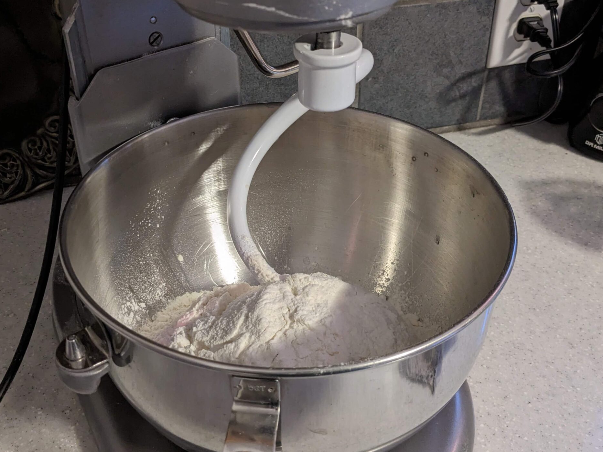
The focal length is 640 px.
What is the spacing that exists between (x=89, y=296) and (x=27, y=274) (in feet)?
0.86

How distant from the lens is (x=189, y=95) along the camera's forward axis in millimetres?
514

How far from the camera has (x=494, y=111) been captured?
0.79 metres

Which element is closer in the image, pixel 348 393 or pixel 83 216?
pixel 348 393

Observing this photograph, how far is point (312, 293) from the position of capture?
18.8 inches

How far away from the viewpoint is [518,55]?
0.74 meters

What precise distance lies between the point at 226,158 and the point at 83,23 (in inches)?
6.6

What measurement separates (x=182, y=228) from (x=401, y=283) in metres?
0.20

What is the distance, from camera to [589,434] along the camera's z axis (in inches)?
18.0

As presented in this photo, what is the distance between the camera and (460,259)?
1.66 ft

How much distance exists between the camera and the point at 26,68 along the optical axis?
2.00 feet

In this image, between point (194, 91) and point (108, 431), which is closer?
point (108, 431)

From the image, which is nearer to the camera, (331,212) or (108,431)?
(108,431)

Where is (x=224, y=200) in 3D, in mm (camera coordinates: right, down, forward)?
(-70, -23, 581)

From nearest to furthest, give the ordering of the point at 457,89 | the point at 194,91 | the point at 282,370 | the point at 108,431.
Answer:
the point at 282,370, the point at 108,431, the point at 194,91, the point at 457,89

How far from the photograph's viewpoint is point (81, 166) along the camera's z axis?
49 centimetres

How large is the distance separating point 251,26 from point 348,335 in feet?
0.78

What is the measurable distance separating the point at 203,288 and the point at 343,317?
0.16 metres

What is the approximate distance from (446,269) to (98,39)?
1.05 ft

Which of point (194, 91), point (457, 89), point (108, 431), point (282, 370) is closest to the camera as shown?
point (282, 370)

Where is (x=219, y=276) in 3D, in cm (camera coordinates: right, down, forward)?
(-8, 5, 58)

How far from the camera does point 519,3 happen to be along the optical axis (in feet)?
2.33

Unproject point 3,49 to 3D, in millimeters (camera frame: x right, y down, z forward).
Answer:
(-284, -168, 600)
